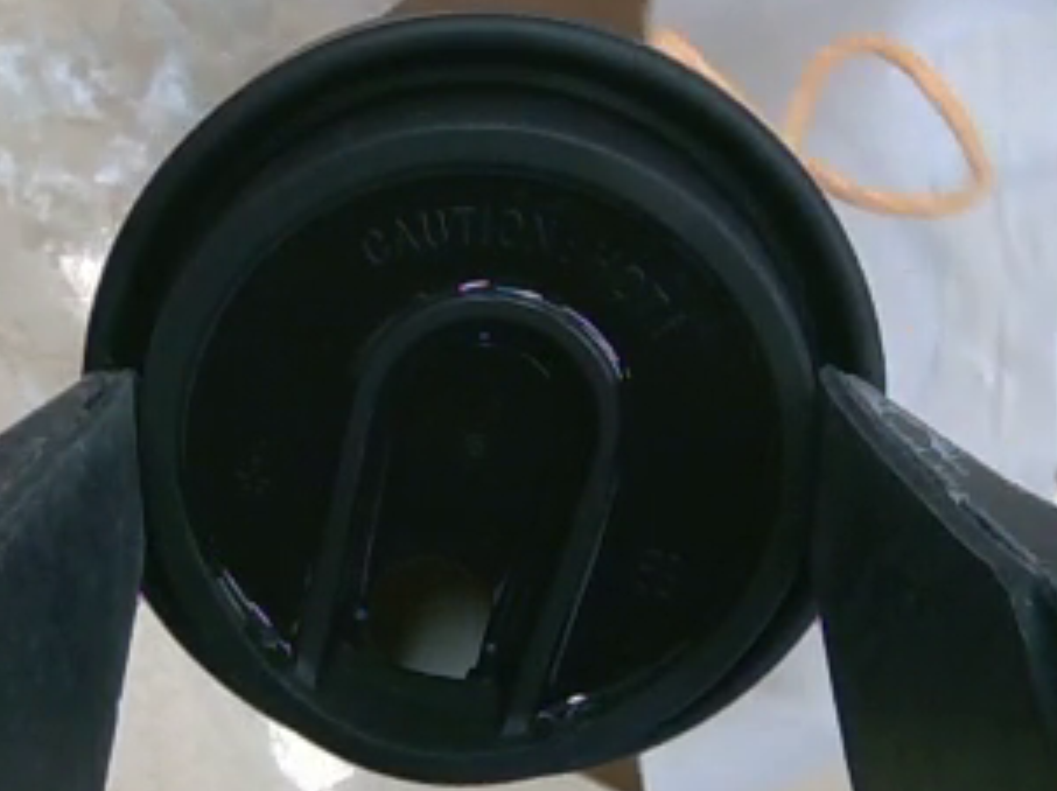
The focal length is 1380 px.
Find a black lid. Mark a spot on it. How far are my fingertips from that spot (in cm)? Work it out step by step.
Where the fingertips would meet: at (480, 400), depth ≈ 14.9 cm
Black lid: at (477, 309), depth ≈ 13.8 cm
Ahead = object depth − fingertip depth = 13.8 − 14.9 = -1.1 cm
Right of the fingertips ≈ 0.0 cm
Down from the fingertips ≈ -1.0 cm
Straight-line distance = √(ahead² + right² + down²) = √((-1.1)² + 0.0² + (-1.0)²) = 1.5 cm
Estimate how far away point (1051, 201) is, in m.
0.318
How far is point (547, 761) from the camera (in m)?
0.147
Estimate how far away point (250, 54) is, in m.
0.522
